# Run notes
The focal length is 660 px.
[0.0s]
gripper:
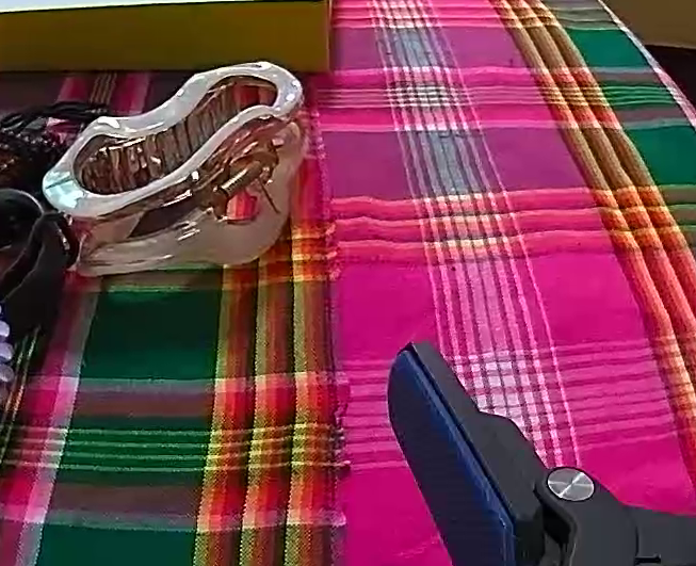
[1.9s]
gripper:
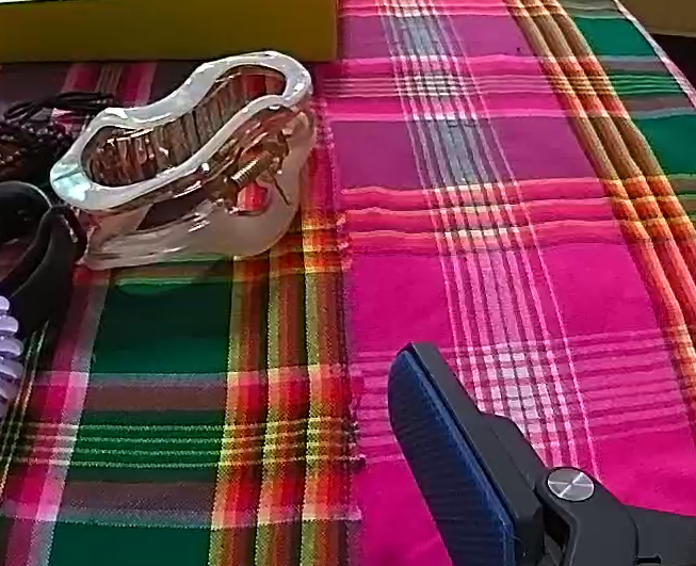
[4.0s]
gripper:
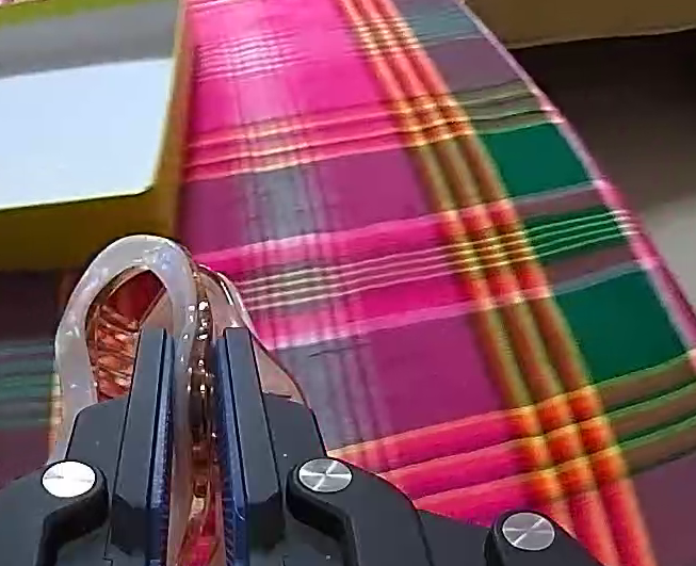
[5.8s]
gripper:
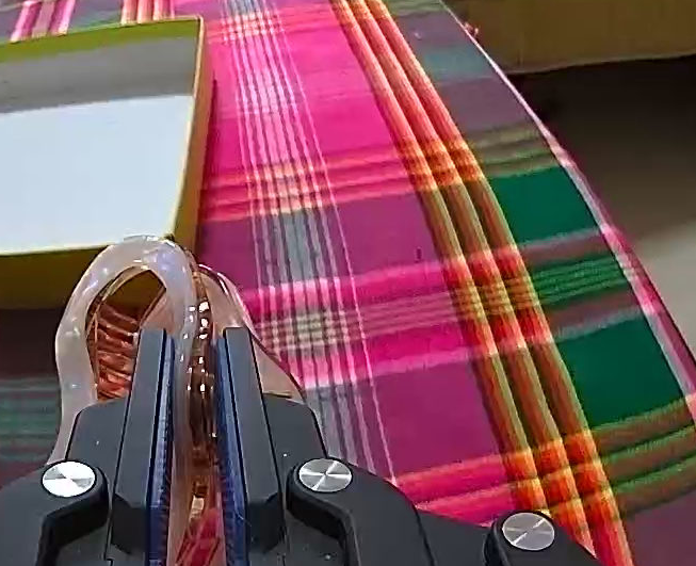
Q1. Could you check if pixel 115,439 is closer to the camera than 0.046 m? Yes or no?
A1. no

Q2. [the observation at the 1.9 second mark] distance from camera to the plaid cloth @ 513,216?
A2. around 0.208 m

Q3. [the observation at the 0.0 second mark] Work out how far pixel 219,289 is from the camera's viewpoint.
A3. around 0.188 m

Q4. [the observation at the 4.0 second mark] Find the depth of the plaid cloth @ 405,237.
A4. around 0.222 m

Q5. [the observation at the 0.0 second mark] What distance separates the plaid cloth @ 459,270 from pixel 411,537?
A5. around 0.083 m

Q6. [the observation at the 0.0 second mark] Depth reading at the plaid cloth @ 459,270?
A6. around 0.197 m

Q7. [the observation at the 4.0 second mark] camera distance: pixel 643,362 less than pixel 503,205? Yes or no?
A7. yes

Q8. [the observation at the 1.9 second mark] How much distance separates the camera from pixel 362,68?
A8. around 0.257 m

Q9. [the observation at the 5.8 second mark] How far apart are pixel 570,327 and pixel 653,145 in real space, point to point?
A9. around 0.964 m

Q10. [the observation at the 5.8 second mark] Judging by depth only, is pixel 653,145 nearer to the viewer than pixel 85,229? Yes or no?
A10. no

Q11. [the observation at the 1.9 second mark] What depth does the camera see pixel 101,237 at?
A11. around 0.167 m

